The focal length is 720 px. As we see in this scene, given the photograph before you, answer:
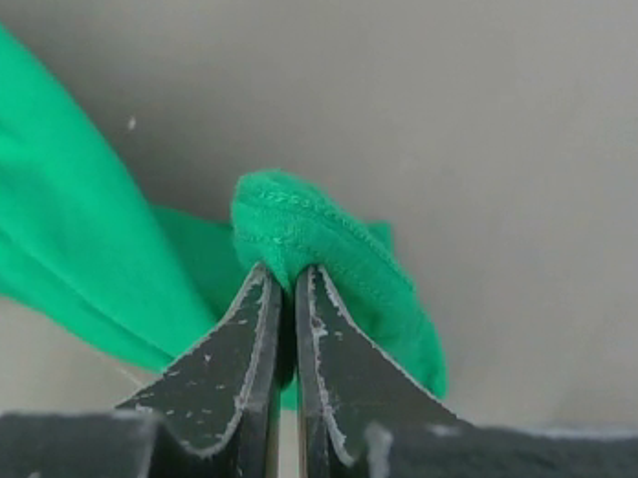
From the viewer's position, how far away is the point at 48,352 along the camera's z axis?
1.316 ft

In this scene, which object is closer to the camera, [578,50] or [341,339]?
[341,339]

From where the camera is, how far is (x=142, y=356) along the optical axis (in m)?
0.400

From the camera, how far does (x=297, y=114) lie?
430mm

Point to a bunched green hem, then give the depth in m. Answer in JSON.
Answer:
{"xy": [310, 222], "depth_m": 0.144}

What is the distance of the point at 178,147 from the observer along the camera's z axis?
1.387 feet

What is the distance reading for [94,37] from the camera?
1.410 ft

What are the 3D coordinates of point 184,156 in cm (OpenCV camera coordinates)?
(-8.0, -4.9, 42.2)

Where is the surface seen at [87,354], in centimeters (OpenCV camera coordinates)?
(-12.9, 6.4, 40.2)

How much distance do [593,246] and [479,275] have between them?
0.236 ft

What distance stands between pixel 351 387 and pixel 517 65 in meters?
0.399

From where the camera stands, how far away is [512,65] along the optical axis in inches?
17.49

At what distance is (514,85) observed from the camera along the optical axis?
1.450 ft

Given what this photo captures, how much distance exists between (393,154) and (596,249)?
0.133 meters

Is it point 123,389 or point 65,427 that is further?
point 123,389

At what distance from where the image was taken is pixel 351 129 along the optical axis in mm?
431

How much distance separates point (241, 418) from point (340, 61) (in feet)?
1.261

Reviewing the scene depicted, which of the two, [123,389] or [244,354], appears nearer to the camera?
[244,354]
